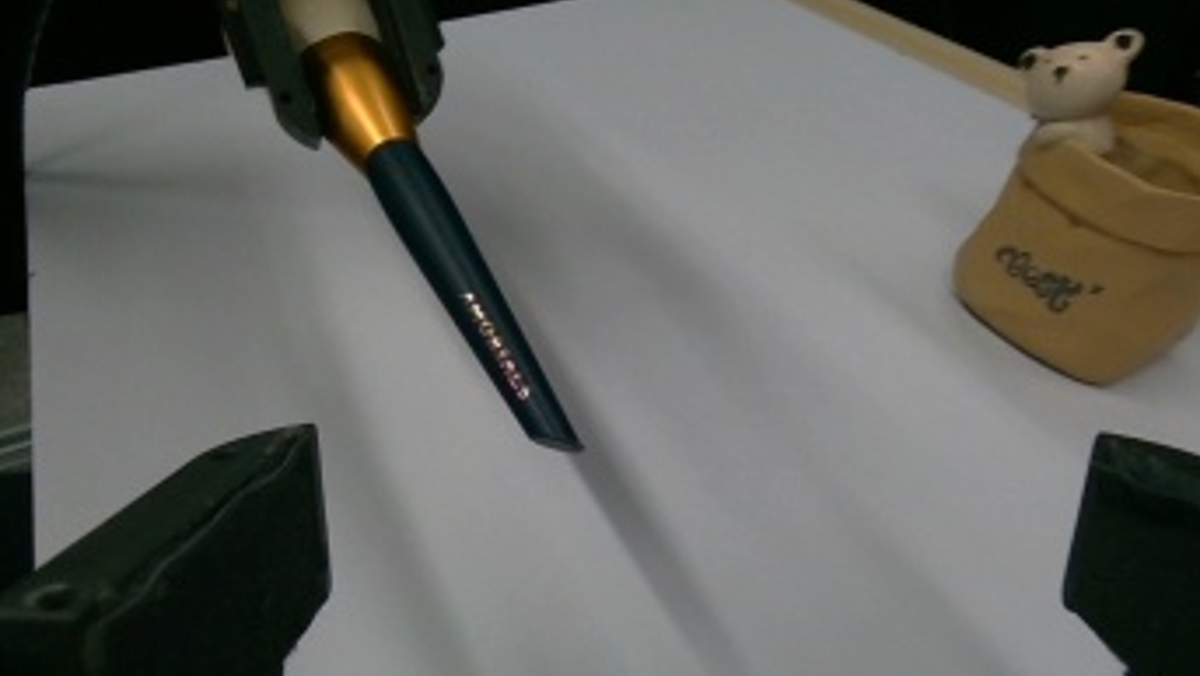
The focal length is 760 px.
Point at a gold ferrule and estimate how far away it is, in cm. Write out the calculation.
Location: (365, 113)
Edge pixels: (322, 112), (389, 81)
Size in the image = sqrt((389 - 322)^2 + (112 - 81)^2) = 74 px
True size: about 2.0 cm
Distance from the camera = focal length * true size / size in the image = 760 * 2.0 / 74 = 20.5 cm
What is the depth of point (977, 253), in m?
0.289
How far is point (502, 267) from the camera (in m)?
0.328
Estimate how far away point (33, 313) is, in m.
0.308
